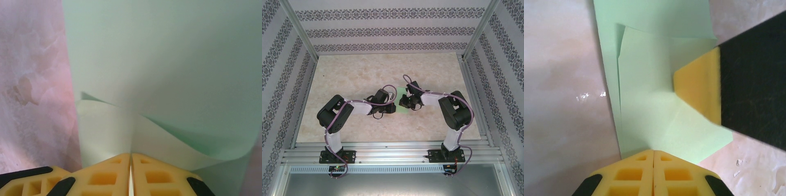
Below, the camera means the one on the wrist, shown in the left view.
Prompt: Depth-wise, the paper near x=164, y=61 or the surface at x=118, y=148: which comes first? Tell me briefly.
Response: The paper near x=164, y=61, it seems.

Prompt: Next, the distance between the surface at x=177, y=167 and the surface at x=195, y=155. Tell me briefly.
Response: The distance is about 1.0 centimetres.

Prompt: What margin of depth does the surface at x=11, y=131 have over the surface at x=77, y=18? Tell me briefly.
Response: Close to 10.5 centimetres.

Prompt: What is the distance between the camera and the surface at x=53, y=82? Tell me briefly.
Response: Depth: 11.9 centimetres.

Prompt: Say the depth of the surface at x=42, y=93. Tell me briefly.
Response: Maybe 13.2 centimetres.

